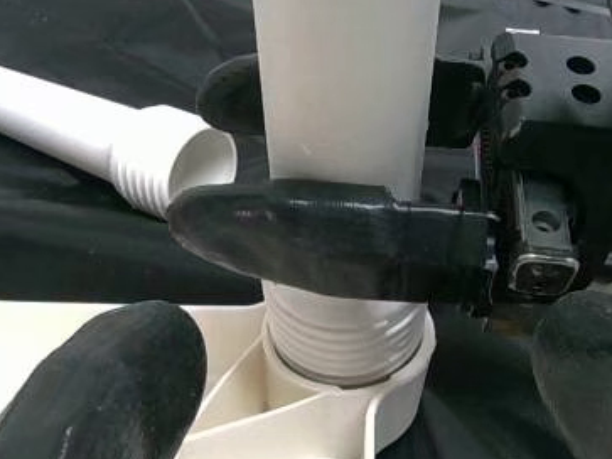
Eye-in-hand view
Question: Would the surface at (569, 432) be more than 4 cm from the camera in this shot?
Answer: yes

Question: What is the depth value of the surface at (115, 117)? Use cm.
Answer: It's roughly 29.4 cm from the lens.

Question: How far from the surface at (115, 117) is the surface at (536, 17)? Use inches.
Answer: Around 12.9 in.

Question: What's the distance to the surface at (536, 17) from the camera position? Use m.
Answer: About 0.487 m from the camera.

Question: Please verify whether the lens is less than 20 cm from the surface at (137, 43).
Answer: no

